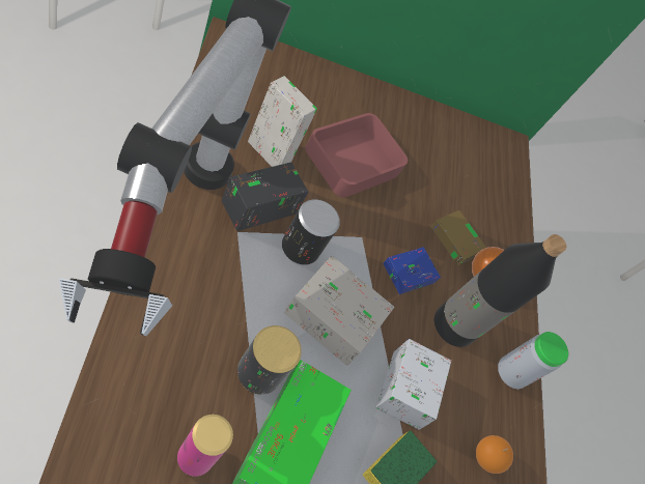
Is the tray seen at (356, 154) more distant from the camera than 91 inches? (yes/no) No.
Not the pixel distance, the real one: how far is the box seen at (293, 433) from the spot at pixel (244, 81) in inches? 21.1 inches.
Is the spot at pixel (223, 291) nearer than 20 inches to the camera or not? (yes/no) No.
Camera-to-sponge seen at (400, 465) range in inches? 39.7 inches.
